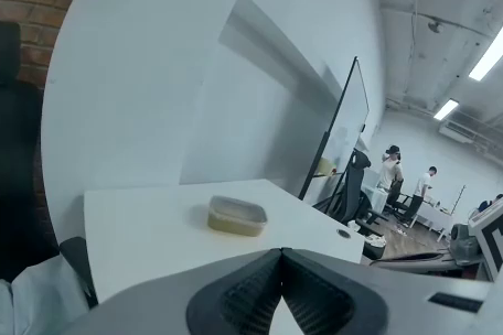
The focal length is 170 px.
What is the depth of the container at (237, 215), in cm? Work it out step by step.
Actual size ≈ 15.4 cm
Edge pixels: (208, 211), (266, 223)
Apparent size = √((266 - 208)² + (223 - 211)²) = 59 px
Distance from the camera = focal length × actual size / apparent size = 170 × 15.4 / 59 = 44.4 cm
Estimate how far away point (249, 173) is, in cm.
110.9
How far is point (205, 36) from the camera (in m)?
0.386
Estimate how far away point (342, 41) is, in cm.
103.0
